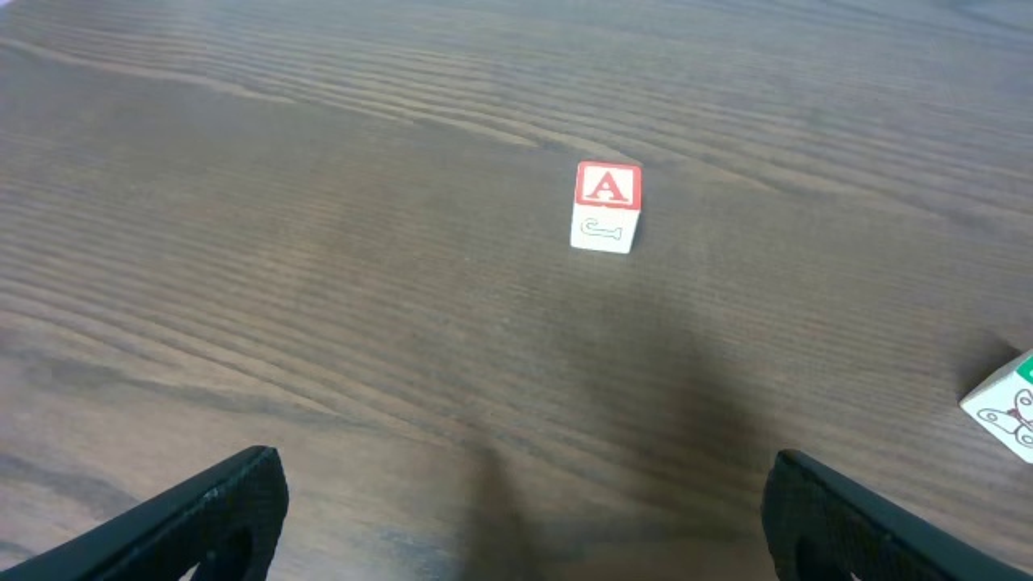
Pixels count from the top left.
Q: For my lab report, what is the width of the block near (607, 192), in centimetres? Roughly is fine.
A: Roughly 3 centimetres.
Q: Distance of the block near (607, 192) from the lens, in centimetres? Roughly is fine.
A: Roughly 24 centimetres.
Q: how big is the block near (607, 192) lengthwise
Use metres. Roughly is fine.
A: Roughly 0.04 metres.
